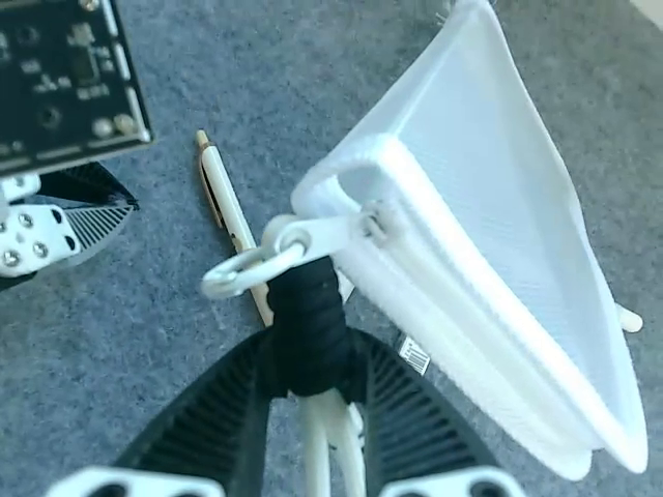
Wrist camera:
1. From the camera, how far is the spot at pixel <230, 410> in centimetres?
~9.3 cm
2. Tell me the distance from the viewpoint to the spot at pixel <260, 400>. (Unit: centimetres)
~10.1 cm
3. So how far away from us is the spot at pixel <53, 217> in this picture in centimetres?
~17.0 cm
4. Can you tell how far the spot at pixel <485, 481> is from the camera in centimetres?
~7.5 cm
